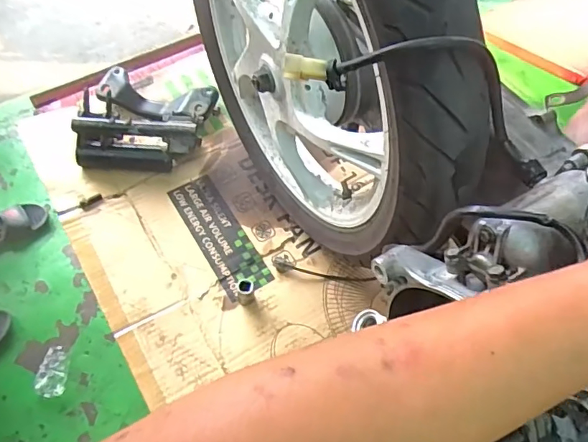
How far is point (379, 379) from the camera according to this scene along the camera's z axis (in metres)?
0.212

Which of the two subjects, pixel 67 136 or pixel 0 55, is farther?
pixel 0 55

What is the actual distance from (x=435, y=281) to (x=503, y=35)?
6.430 feet

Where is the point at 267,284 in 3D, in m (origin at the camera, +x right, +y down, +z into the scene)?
(-0.038, 0.090, 0.717)

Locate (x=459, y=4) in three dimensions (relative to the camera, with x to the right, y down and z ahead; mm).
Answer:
(112, -147, 351)

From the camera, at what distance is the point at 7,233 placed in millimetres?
1458

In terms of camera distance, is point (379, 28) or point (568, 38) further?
point (568, 38)

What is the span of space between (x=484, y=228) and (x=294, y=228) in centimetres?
44.0

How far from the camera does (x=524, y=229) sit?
0.331 m

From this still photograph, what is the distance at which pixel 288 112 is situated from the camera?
1.842ft

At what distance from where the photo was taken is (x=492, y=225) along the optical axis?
33.8 cm

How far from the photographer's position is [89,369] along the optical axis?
52.79 inches

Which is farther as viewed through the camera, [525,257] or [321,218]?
[321,218]

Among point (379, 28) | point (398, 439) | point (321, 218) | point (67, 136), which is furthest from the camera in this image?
point (67, 136)

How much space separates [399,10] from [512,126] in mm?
156

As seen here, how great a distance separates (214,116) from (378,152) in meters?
0.461

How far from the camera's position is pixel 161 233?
74.0 centimetres

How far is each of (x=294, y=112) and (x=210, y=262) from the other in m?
0.274

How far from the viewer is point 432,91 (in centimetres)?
36.2

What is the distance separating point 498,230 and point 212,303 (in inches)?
17.67

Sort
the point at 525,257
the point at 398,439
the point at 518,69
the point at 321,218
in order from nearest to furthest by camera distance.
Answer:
the point at 398,439
the point at 525,257
the point at 321,218
the point at 518,69

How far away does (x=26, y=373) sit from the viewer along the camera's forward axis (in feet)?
4.403

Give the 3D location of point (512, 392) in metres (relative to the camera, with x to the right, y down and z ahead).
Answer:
(0.090, 0.071, 0.217)
